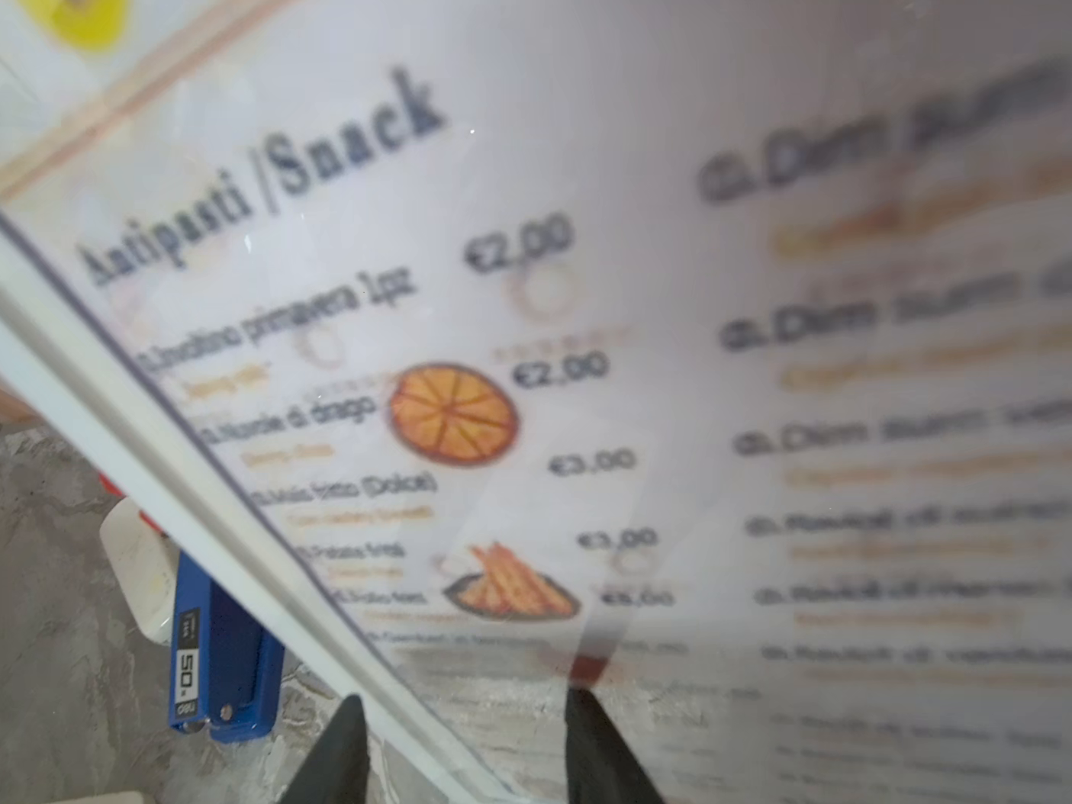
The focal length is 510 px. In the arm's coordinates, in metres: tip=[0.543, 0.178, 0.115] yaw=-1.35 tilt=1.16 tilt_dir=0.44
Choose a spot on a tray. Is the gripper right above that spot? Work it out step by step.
Tray: pixel (4, 297)
Spot straight below the gripper: (517, 739)
Gap right in the picture ≈ -0.023 m
Gap up in the picture ≈ 0.035 m
Picture right, in the arm's axes = (cos(yaw), sin(yaw)) = (cos(-1.35), sin(-1.35)) = (0.219, -0.976)
Picture up, in the arm's axes = (-sin(yaw), cos(yaw)) = (0.976, 0.219)
Move = gap right × picture right + gap up × picture up = -0.023 × (0.219, -0.976) + 0.035 × (0.976, 0.219) = (0.029, 0.030) m
Target = tip + move = (0.543, 0.178) + (0.029, 0.030) = (0.572, 0.208) m
Length of the move = √(0.029² + 0.030²) = 0.042 m
Lined up (within 0.02 m)? 0.042 ≥ 0.02, so no
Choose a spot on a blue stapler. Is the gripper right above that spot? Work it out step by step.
Blue stapler: pixel (220, 654)
Spot straight below the gripper: (517, 739)
Gap right in the picture ≈ -0.155 m
Gap up in the picture ≈ 0.045 m
Picture right, in the arm's axes = (cos(yaw), sin(yaw)) = (cos(-1.35), sin(-1.35)) = (0.219, -0.976)
Picture up, in the arm's axes = (-sin(yaw), cos(yaw)) = (0.976, 0.219)
Move = gap right × picture right + gap up × picture up = -0.155 × (0.219, -0.976) + 0.045 × (0.976, 0.219) = (0.010, 0.161) m
Target = tip + move = (0.543, 0.178) + (0.010, 0.161) = (0.553, 0.339) m
Length of the move = √(0.010² + 0.161²) = 0.161 m
Lined up (within 0.02 m)? 0.161 ≥ 0.02, so no
